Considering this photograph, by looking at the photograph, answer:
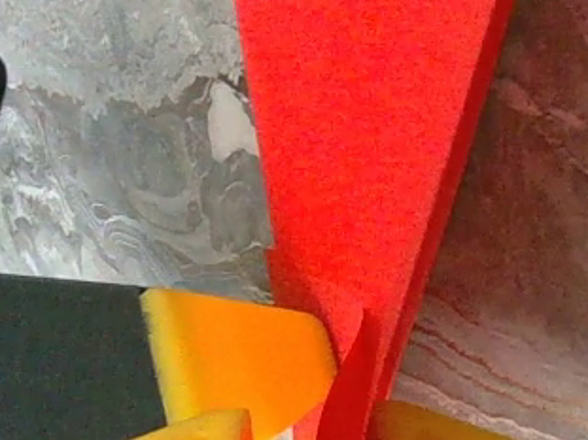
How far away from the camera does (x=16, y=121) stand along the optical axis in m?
0.298

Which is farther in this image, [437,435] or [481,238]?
[481,238]

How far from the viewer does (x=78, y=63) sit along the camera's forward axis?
8.91 inches

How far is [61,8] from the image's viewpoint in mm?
227

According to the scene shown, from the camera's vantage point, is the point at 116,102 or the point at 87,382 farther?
the point at 116,102

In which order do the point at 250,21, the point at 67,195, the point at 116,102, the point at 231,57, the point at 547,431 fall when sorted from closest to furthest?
the point at 547,431, the point at 250,21, the point at 231,57, the point at 116,102, the point at 67,195

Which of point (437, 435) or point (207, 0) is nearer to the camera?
point (437, 435)

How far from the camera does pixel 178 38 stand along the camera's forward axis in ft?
0.559

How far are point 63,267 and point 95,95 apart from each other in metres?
0.094

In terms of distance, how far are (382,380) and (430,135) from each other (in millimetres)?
44

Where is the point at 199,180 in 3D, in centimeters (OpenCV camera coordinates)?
(-2.3, -1.0, 18.0)

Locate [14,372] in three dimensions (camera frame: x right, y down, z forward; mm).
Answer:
(-47, 26, 126)

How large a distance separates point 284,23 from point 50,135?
0.533 ft

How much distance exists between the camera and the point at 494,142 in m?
0.104

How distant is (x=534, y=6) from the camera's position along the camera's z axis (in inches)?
3.65

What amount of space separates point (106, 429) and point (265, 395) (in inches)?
1.07

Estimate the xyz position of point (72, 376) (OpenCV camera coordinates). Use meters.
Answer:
(-0.037, 0.026, 0.126)

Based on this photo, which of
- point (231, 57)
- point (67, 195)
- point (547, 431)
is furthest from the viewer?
point (67, 195)

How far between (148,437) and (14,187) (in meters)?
0.266

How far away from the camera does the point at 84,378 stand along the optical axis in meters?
0.126

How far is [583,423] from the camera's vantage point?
0.104m

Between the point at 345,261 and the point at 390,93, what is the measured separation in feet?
0.112

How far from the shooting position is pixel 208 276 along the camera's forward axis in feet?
0.617
